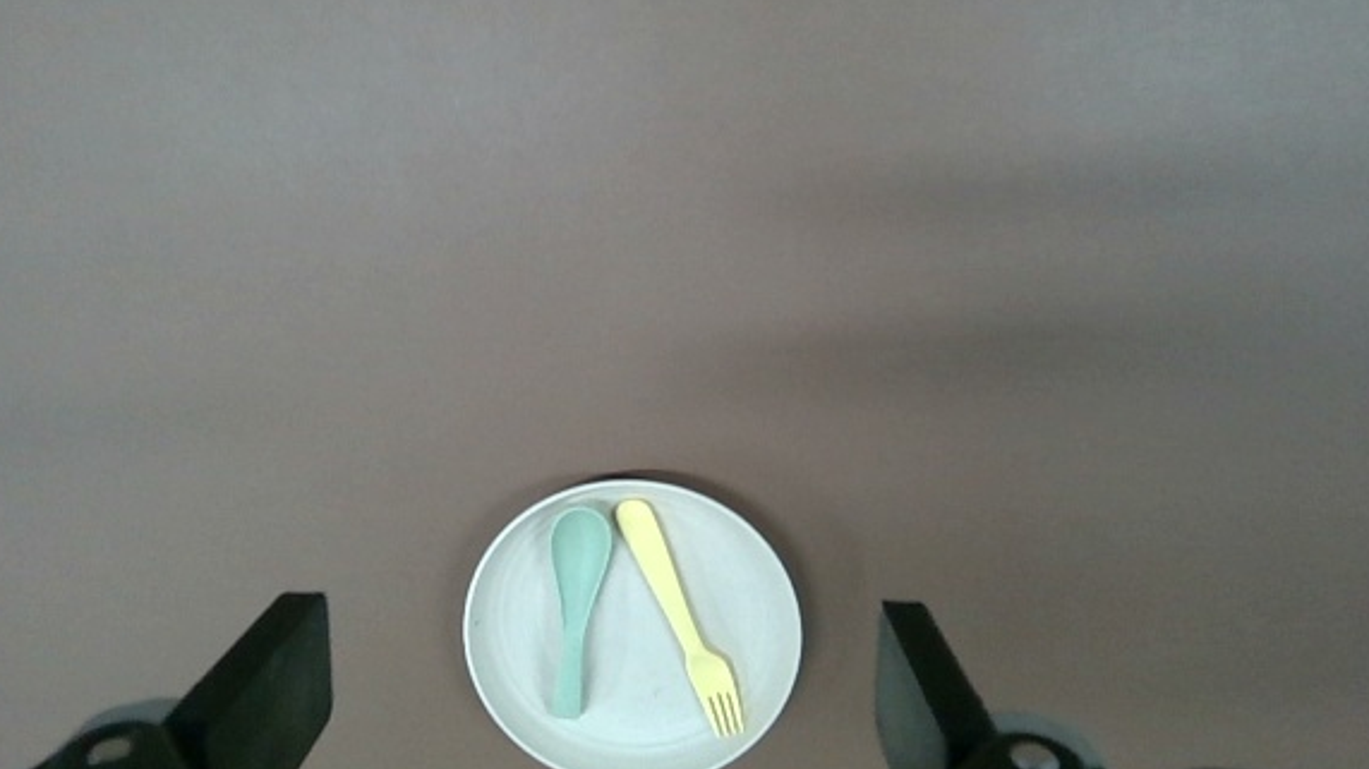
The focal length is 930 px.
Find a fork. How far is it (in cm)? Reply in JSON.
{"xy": [677, 614], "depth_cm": 55.8}
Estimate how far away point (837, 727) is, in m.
0.576
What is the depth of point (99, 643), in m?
0.581
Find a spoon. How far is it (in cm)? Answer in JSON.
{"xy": [574, 590], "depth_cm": 55.3}
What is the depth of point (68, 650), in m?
0.583
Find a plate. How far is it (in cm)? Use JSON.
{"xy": [754, 604], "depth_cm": 56.2}
